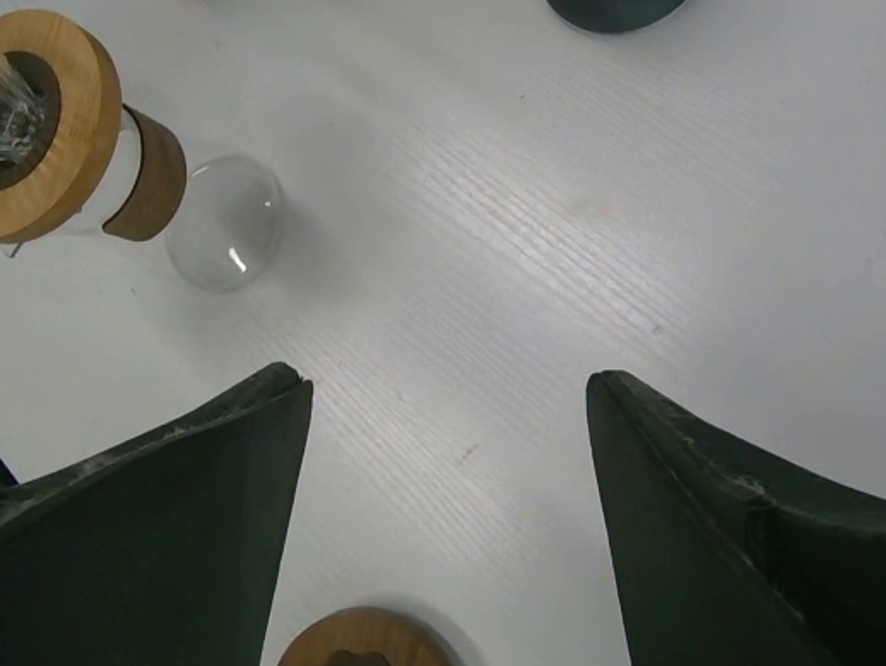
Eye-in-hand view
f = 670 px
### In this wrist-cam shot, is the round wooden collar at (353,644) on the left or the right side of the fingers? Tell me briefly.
Left for the round wooden collar at (353,644).

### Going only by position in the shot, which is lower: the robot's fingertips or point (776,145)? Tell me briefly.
In the shot, the robot's fingertips appear lower than point (776,145).

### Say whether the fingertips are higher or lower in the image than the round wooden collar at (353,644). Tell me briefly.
In the image, the fingertips appear higher than the round wooden collar at (353,644).

